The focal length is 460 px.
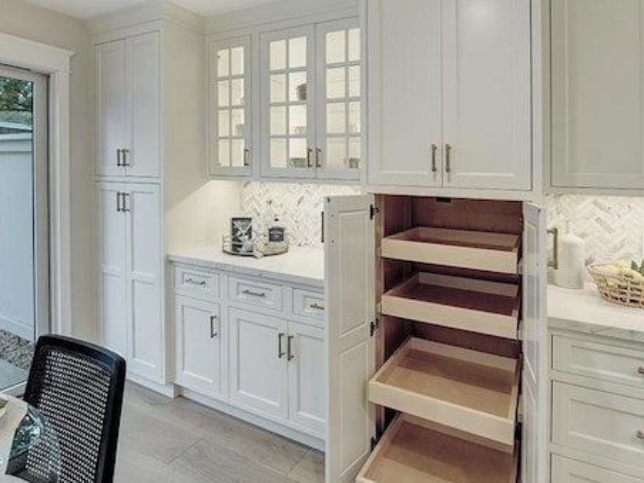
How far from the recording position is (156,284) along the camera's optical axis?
10.2 ft

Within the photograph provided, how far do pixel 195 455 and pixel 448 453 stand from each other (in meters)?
1.36

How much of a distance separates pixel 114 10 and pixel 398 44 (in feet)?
6.99

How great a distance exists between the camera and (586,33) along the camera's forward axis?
202 cm

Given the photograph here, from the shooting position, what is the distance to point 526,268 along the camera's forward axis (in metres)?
1.81

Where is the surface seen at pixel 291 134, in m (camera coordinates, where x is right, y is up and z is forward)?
(-0.19, 0.67, 2.89)

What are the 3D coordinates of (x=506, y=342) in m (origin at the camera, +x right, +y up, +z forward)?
(0.96, -0.53, 2.38)

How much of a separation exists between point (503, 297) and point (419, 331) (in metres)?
0.52

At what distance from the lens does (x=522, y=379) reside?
2055 millimetres

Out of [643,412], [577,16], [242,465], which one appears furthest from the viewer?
[242,465]

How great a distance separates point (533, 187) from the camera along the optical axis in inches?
73.3

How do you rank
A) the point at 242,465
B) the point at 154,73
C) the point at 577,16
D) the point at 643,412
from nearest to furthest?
the point at 643,412 < the point at 577,16 < the point at 242,465 < the point at 154,73

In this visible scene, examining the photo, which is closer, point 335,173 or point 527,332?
point 527,332

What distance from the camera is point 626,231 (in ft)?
7.34

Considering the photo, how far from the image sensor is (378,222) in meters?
2.27

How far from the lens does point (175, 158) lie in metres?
3.08

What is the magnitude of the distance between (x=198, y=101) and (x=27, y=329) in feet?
6.72

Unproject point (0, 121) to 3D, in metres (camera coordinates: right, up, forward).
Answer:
(-2.13, 0.79, 3.06)

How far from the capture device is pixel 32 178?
126 inches

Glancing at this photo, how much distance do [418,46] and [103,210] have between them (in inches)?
99.5

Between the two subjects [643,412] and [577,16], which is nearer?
[643,412]

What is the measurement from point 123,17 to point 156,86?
1.89 ft
